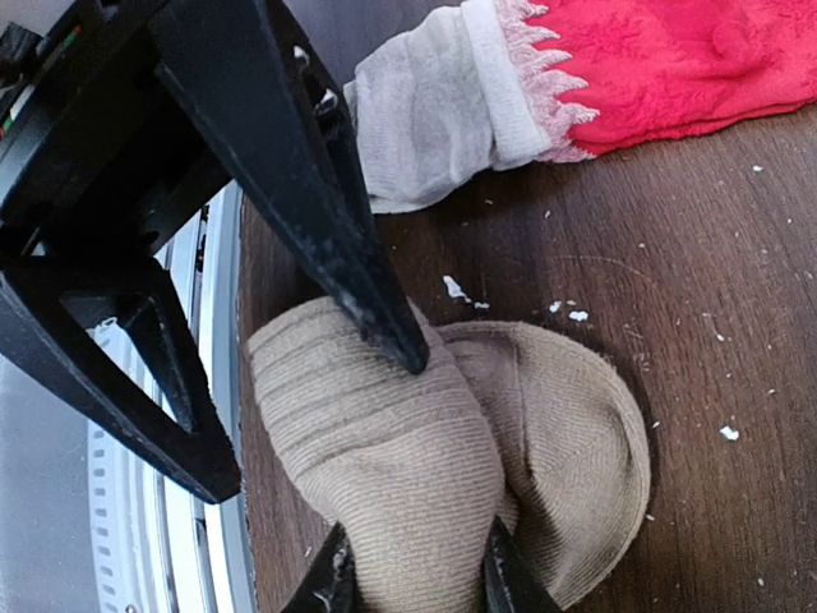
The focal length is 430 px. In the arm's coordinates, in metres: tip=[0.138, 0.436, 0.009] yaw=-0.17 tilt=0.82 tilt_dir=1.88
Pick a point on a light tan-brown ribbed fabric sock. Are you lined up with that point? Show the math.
Light tan-brown ribbed fabric sock: at (392, 452)
Where the gripper would land if it went straight down: (420, 535)
Gap right in the image ≈ 0.005 m (measured in the arm's xy plane; from this camera angle, the point appears left of the landing spot)
Gap up in the image ≈ 0.021 m
Image right, in the arm's axes = (cos(yaw), sin(yaw)) = (cos(-0.17), sin(-0.17)) = (0.986, -0.169)
Image up, in the arm's axes = (-sin(yaw), cos(yaw)) = (0.169, 0.986)
Move = gap right · image right + gap up · image up = 0.005 · (0.986, -0.169) + 0.021 · (0.169, 0.986) = (0.008, 0.020) m
Target = tip + move = (0.138, 0.436) + (0.008, 0.020) = (0.146, 0.456) m
Distance to move = √(0.008² + 0.020²) = 0.022 m
Lined up (within 0.02 m)? 0.022 ≥ 0.02, so no
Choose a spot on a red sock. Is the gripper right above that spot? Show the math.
Red sock: at (670, 69)
Where the gripper would land if it went straight down: (420, 535)
Gap right in the image ≈ 0.078 m
Gap up in the image ≈ 0.111 m
Image right, in the arm's axes = (cos(yaw), sin(yaw)) = (cos(-0.17), sin(-0.17)) = (0.986, -0.169)
Image up, in the arm's axes = (-sin(yaw), cos(yaw)) = (0.169, 0.986)
Move = gap right · image right + gap up · image up = 0.078 · (0.986, -0.169) + 0.111 · (0.169, 0.986) = (0.096, 0.096) m
Target = tip + move = (0.138, 0.436) + (0.096, 0.096) = (0.234, 0.532) m
Distance to move = √(0.096² + 0.096²) = 0.136 m
Lined up (within 0.02 m)? 0.136 ≥ 0.02, so no
